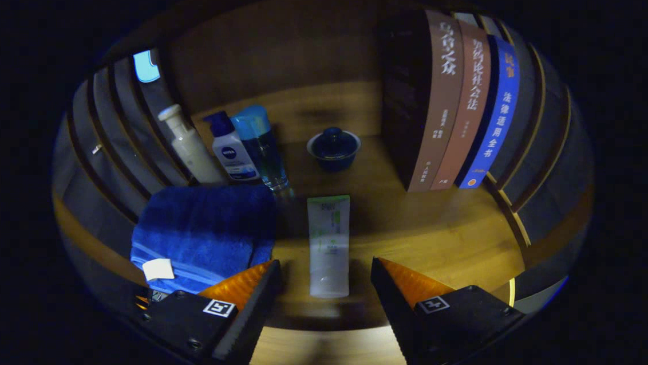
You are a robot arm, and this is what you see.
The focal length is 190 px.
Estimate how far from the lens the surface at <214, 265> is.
0.128 meters
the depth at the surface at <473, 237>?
0.168 meters
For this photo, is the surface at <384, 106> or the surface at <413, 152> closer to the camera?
the surface at <413, 152>
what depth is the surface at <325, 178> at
0.277 meters
